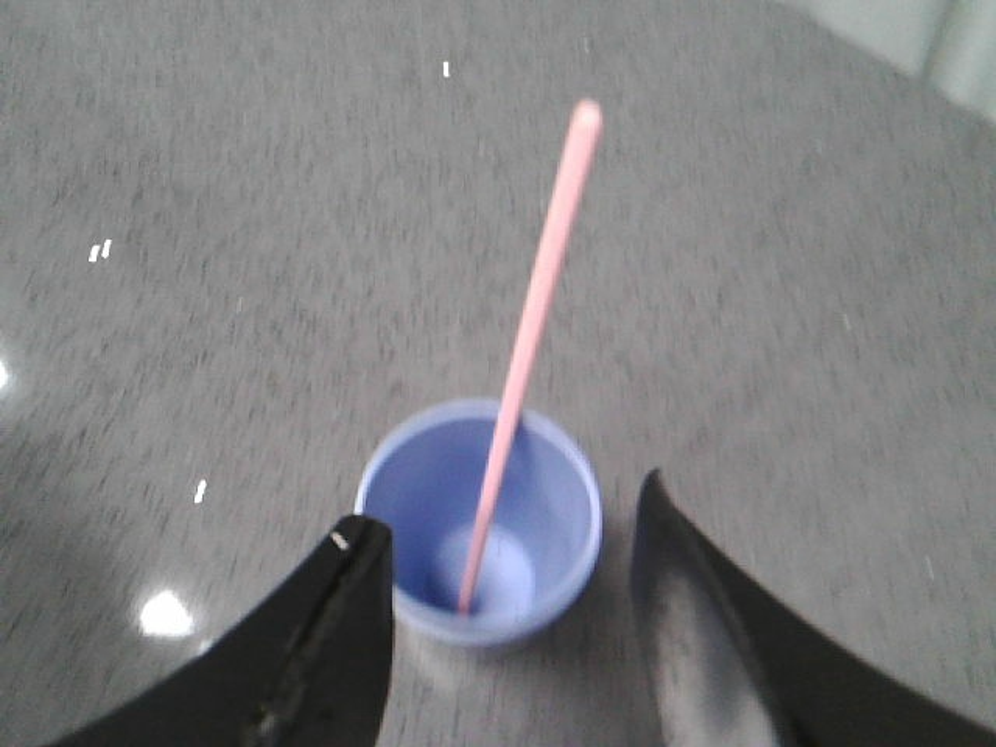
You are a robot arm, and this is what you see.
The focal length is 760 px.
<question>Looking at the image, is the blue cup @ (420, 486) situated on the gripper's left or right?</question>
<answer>Left!</answer>
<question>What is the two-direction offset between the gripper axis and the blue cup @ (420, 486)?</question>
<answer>It's 31 millimetres left and 74 millimetres down.</answer>
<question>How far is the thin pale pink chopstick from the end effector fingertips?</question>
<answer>That's about 105 millimetres.</answer>
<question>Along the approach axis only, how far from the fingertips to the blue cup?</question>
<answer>Roughly 151 millimetres ahead of the tips.</answer>
